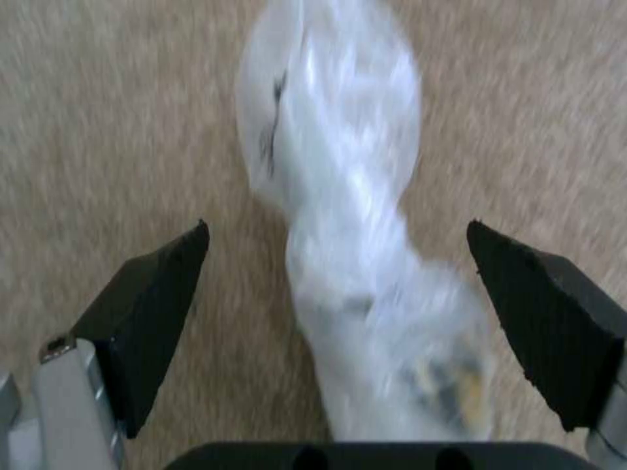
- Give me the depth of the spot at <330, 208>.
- 0.104 metres or so.
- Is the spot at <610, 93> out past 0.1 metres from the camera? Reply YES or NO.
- YES
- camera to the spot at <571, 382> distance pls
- It's 0.080 metres away.
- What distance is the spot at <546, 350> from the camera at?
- Roughly 0.088 metres from the viewpoint.
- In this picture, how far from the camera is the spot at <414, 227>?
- I'd say 0.152 metres.
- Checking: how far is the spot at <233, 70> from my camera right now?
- The camera is 0.155 metres from the spot at <233, 70>.
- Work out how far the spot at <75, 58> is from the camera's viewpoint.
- Its depth is about 0.143 metres.
